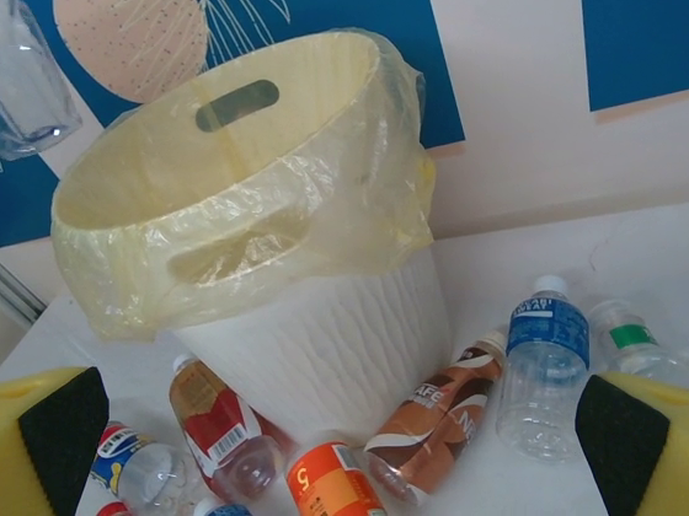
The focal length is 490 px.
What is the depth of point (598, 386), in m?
0.087
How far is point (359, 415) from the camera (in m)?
0.403
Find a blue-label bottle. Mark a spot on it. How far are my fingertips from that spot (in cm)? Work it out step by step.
Where the fingertips would meet: at (341, 393), depth ≈ 9.4 cm
Blue-label bottle: at (546, 356), depth ≈ 38.2 cm
Forward = object depth - fingertip depth = 38.2 - 9.4 = 28.8 cm
Right of the fingertips ≈ 16.7 cm
Down from the fingertips ≈ 7.4 cm
Total distance = √(forward² + right² + down²) = √(28.8² + 16.7² + 7.4²) = 34.1 cm
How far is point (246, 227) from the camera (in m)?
0.262
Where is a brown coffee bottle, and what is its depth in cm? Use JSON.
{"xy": [436, 418], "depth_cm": 37.3}
